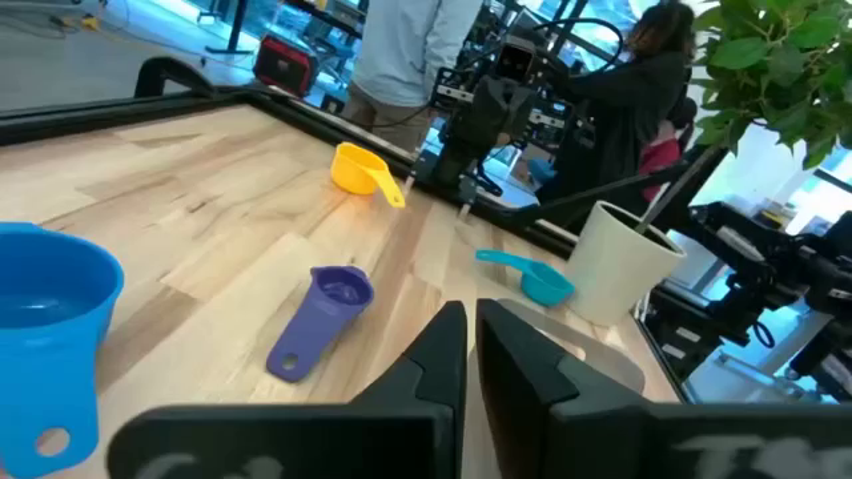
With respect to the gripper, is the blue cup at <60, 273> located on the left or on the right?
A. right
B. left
B
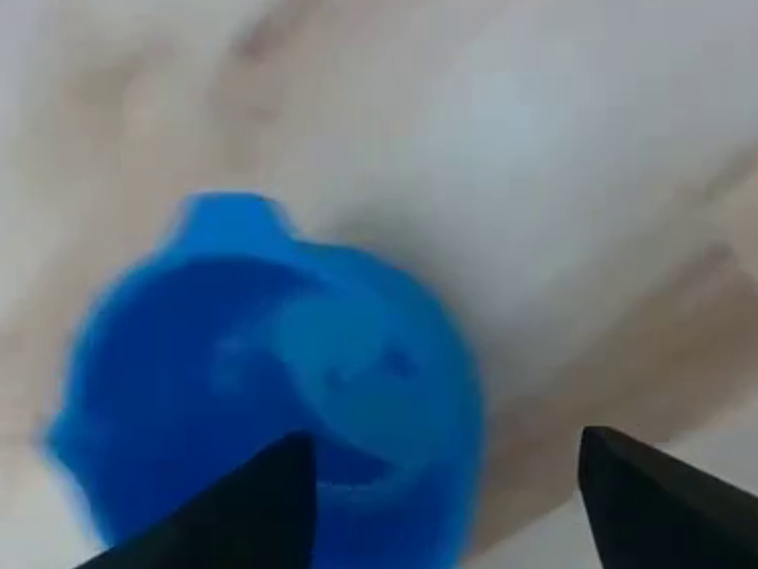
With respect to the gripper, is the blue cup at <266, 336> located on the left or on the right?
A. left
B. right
A
